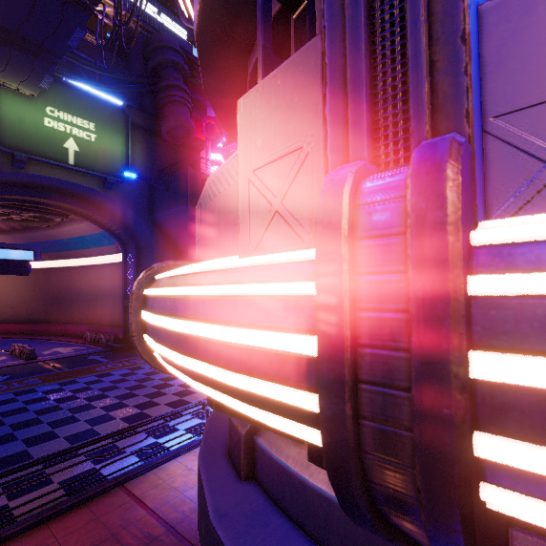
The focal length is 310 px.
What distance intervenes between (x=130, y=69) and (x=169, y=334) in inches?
1287

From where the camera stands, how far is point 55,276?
34.5 metres

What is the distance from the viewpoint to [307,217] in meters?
1.10

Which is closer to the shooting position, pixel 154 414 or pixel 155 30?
pixel 154 414

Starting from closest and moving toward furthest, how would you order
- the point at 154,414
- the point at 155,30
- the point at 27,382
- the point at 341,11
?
the point at 341,11 → the point at 154,414 → the point at 27,382 → the point at 155,30

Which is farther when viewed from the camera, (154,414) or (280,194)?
(154,414)

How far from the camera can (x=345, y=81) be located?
3.26ft

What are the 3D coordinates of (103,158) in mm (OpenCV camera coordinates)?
(-11812, -7944, 21539)

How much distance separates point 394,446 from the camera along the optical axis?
68 centimetres

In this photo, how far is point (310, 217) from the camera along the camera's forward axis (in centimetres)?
109

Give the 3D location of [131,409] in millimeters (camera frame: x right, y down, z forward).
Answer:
(-5784, 5562, 12376)

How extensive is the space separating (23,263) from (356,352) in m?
20.9

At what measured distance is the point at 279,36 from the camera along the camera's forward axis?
268 cm

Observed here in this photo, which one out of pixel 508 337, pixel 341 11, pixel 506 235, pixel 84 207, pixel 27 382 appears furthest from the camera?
pixel 84 207

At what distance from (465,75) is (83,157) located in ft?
81.3

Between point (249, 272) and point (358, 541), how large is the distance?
1.63 metres

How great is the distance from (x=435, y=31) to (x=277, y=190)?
657 millimetres

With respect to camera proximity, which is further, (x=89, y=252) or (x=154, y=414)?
(x=89, y=252)

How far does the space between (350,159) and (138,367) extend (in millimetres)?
21388

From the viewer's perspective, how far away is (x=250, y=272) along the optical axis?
1.12 meters

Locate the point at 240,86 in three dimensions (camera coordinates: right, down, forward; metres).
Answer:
(-0.38, -2.16, 3.59)

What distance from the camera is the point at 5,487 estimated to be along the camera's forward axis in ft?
24.4

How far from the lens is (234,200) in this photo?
1.78 m
